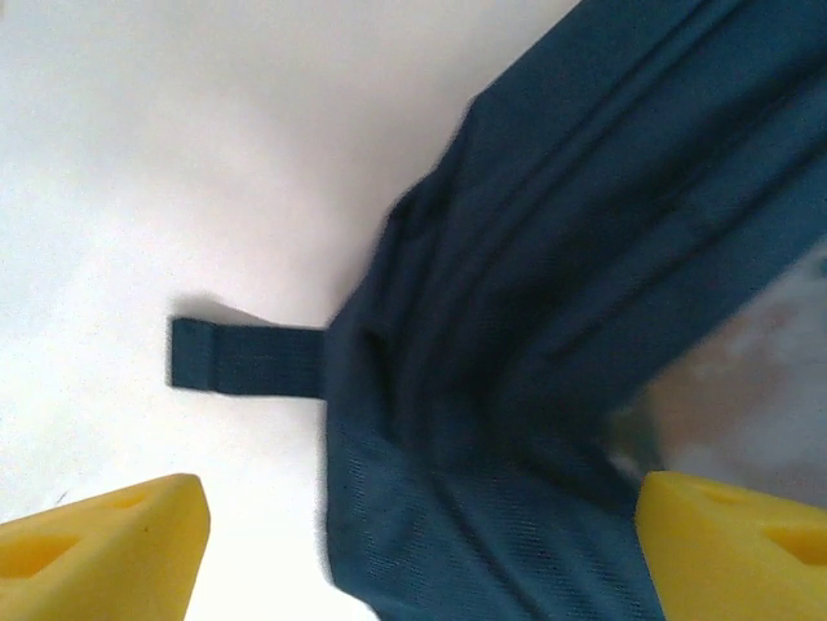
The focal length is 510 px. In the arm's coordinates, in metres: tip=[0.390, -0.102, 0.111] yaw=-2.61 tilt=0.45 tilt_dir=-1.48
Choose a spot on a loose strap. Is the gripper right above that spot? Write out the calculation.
Loose strap: at (246, 356)
Spot straight below the gripper: (376, 406)
Gap right in the image ≈ -0.044 m
Gap up in the image ≈ 0.016 m
Image right, in the arm's axes = (cos(yaw), sin(yaw)) = (cos(-2.61), sin(-2.61)) = (-0.862, -0.507)
Image up, in the arm's axes = (-sin(yaw), cos(yaw)) = (0.507, -0.862)
Move = gap right * image right + gap up * image up = -0.044 * (-0.862, -0.507) + 0.016 * (0.507, -0.862) = (0.046, 0.009) m
Target = tip + move = (0.390, -0.102) + (0.046, 0.009) = (0.436, -0.093) m
Length of the move = sqrt(0.046^2 + 0.009^2) = 0.047 m
Lined up (within 0.02 m)? 0.047 >= 0.02, so no
